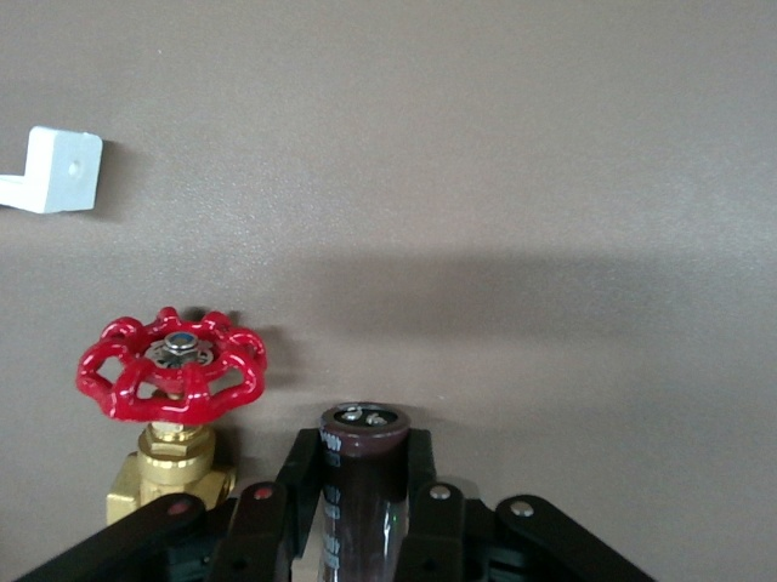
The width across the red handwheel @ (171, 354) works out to 4.9 cm.
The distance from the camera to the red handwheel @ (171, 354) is 13.8 cm.
